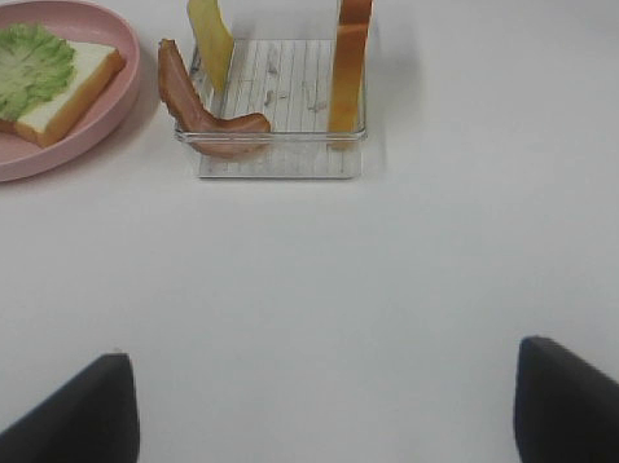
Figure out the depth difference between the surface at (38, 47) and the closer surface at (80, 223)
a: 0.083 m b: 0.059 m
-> a: 0.083 m
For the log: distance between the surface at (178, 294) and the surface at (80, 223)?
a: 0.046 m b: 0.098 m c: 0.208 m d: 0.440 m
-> b: 0.098 m
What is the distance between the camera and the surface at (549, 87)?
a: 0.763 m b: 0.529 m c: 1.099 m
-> b: 0.529 m
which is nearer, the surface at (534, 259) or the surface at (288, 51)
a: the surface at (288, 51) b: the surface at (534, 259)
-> b: the surface at (534, 259)
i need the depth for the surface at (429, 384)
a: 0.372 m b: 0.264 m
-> a: 0.372 m
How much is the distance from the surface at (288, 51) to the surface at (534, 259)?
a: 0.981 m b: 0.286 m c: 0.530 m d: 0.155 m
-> b: 0.286 m
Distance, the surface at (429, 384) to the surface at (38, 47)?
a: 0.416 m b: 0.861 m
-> a: 0.416 m
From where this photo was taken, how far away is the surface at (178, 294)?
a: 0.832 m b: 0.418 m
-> b: 0.418 m
